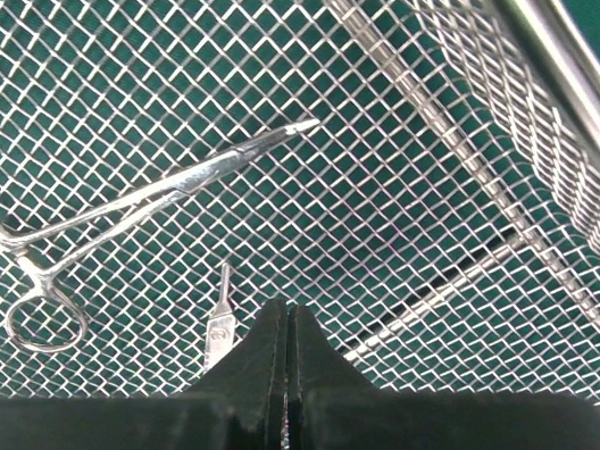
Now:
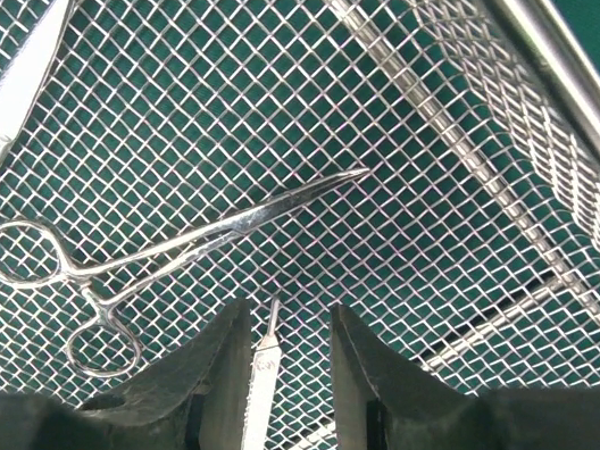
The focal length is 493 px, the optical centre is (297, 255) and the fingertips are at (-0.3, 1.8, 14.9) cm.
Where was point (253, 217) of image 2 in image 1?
[198, 175]
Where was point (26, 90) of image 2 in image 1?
out of view
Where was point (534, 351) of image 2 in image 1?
[496, 312]
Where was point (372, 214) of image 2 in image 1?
[323, 172]
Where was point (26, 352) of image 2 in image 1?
out of view
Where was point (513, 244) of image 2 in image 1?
[473, 201]
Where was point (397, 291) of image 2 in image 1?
[354, 252]
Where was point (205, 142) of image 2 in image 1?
[141, 93]
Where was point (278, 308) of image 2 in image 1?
[230, 273]
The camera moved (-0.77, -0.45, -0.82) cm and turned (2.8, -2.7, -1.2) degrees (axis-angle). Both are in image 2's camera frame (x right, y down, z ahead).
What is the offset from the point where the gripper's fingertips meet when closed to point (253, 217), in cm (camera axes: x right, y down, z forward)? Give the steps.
Same point in image 1: (198, 175)
Lens distortion: small
Without the rotation = (198, 175) rotated by (-2.8, 2.7, 1.2) degrees = (224, 198)
Parallax in x = 224 - 253 = -29 px
Pixels from centre = 224 - 297 = -73 px
Depth = (focal length × move right - pixels from centre × move ahead) / parallax = (493 × (-0.77) - (-73) × (-0.82)) / (-29) = (-379.61 - 59.86) / (-29) = -439.47 / (-29) = 15.2 cm
Right of the camera = (x - centre x) × depth / focal length = (253 - 297) × 15.2 / 493 = -1.4 cm
Down from the camera = (y - centre y) × depth / focal length = (217 - 255) × 15.2 / 493 = -1.2 cm
From the fingertips = (right, down, depth) - fingertips = (-1.4, -1.2, 15.2) - (-0.3, 1.8, 14.9) = (-1.1, -3.0, 0.3) cm
Between the fingers? no
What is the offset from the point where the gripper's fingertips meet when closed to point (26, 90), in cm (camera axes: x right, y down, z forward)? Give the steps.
Same point in image 1: out of view, so can't triangulate
Depth ≈ 13.1 cm
Right of the camera = (x - centre x) × depth / focal length = (26 - 297) × 13.1 / 493 = -7.2 cm
Down from the camera = (y - centre y) × depth / focal length = (90 - 255) × 13.1 / 493 = -4.4 cm
From the fingertips = (right, down, depth) - fingertips = (-7.2, -4.4, 13.1) - (-0.3, 1.8, 14.9) = (-6.9, -6.2, -1.8) cm
Between the fingers? no
